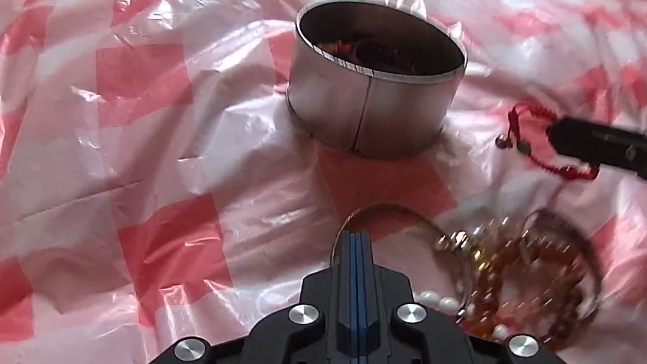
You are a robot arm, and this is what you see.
the round metal tin located at (x=378, y=83) physical width:
8.6 centimeters
the red-checked plastic sheet located at (x=115, y=119) / the round metal tin located at (x=378, y=83) distance:
13.7 centimeters
